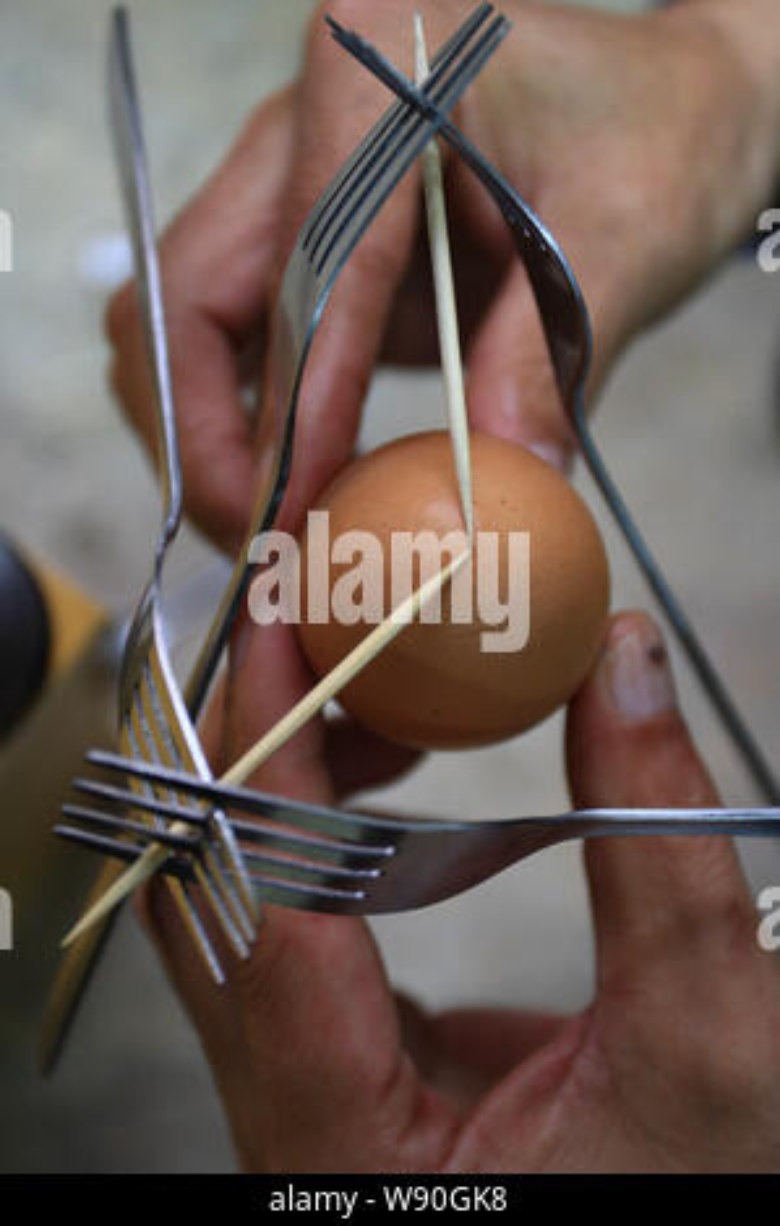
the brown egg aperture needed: 4.4 cm
